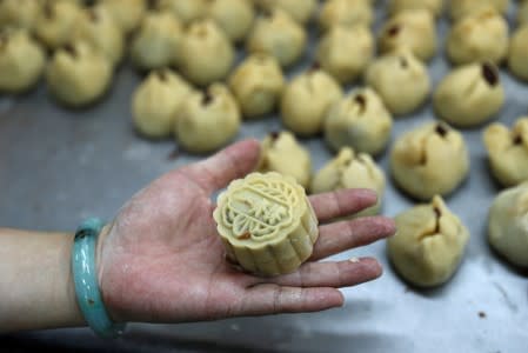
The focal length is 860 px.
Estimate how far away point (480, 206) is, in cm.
60.9
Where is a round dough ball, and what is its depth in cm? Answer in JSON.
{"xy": [428, 244], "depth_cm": 54.1}
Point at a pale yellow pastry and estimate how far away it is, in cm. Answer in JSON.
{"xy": [266, 224], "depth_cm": 48.2}
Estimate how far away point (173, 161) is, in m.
0.67
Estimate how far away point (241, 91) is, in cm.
68.0
